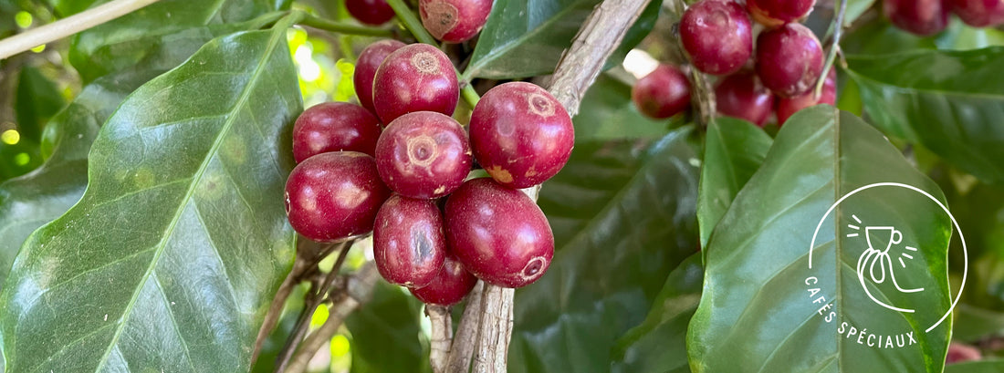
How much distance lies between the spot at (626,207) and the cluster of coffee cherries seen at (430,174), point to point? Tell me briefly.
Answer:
roughly 85 millimeters
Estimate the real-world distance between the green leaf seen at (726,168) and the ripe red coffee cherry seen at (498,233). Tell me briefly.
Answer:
~73 millimeters
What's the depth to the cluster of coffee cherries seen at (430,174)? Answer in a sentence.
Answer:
The depth is 117 millimeters.
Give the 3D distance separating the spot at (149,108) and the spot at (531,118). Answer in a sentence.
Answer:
My estimate is 61 millimeters.
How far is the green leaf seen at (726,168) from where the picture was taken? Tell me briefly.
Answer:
About 175 millimeters from the camera.
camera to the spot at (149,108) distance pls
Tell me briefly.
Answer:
Somewhere near 137 millimeters.
